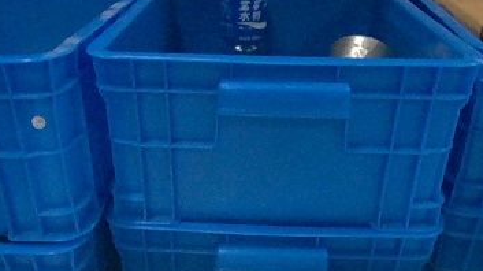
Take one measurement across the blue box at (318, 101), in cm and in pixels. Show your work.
True size ≈ 28.8 cm
Opposite edges: (106, 101), (465, 101)
Size in the image = 465 - 106 = 359 px
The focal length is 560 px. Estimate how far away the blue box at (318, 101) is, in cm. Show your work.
Distance = focal length · true size / size in the image = 560 · 28.8 / 359 = 44.9 cm
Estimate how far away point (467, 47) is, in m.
0.461
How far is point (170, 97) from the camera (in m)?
0.441
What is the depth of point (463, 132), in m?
0.506
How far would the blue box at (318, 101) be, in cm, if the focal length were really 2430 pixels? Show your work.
Distance = focal length · true size / size in the image = 2430 · 28.8 / 359 = 194.9 cm
